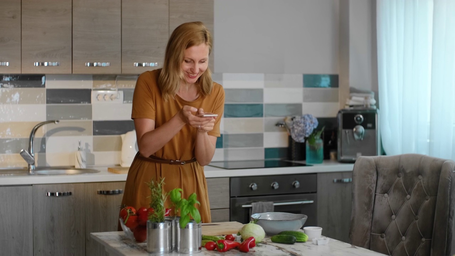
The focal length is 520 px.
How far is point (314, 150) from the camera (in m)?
3.883
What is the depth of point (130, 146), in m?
3.621
